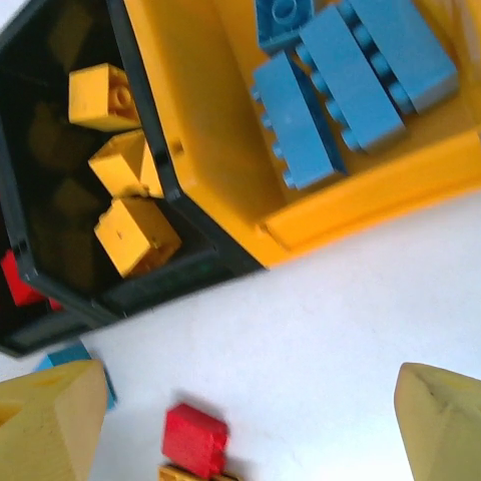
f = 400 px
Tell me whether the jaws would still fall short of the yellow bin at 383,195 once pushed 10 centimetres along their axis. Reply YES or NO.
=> NO
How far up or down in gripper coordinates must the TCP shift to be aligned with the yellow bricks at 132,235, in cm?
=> down 3.3 centimetres
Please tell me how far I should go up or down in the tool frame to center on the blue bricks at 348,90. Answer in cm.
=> up 5.4 centimetres
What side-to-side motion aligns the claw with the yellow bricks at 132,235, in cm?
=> left 7.1 centimetres
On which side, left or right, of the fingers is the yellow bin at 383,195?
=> right
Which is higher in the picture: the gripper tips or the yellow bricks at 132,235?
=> the yellow bricks at 132,235
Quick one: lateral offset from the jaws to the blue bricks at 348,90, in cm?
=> right 4.2 centimetres
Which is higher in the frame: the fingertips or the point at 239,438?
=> the fingertips
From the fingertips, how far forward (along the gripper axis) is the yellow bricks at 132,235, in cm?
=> 14.5 centimetres
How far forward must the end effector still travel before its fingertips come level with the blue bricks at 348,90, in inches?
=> 4.4 inches
